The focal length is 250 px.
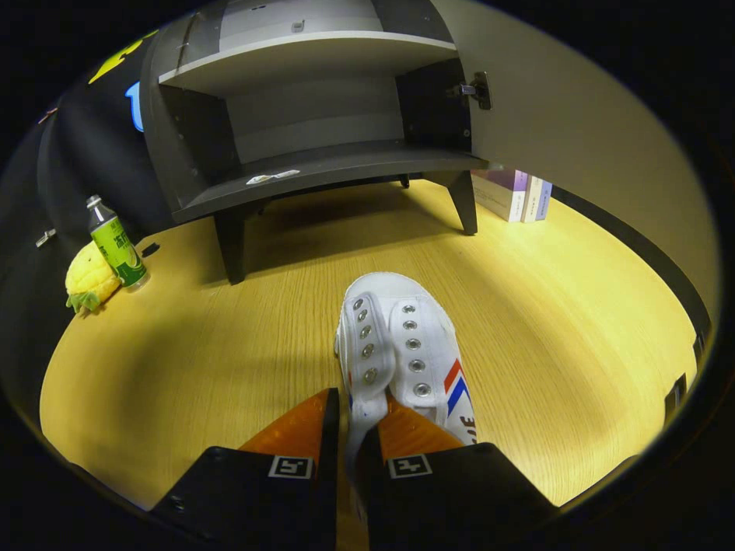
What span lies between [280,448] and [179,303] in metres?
0.27

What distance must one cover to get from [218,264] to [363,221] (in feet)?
0.75

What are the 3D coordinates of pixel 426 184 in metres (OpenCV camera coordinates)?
(0.136, -0.237, 0.535)

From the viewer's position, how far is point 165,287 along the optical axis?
0.934 ft

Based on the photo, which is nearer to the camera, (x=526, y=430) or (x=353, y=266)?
(x=526, y=430)

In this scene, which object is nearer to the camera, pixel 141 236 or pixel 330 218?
pixel 330 218

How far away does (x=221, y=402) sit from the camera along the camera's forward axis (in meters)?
0.15

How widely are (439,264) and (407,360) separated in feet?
0.59

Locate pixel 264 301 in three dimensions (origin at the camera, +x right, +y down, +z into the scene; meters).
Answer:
(-0.106, 0.031, 0.249)

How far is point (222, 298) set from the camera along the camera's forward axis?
25.7 centimetres

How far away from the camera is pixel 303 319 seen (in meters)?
0.23

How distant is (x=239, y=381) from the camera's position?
0.17m

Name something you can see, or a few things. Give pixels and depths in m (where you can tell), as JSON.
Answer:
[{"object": "dark shoe cabinet", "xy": [314, 163]}, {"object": "white shoe", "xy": [404, 350], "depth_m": 0.132}, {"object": "wooden table", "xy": [548, 322], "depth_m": 0.199}, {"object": "green bottle", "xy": [117, 245]}]

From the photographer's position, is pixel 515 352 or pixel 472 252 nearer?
pixel 515 352

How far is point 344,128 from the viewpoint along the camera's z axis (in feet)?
1.34

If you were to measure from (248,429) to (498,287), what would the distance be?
0.896ft

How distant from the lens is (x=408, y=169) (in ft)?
0.74

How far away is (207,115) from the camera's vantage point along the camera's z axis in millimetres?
232
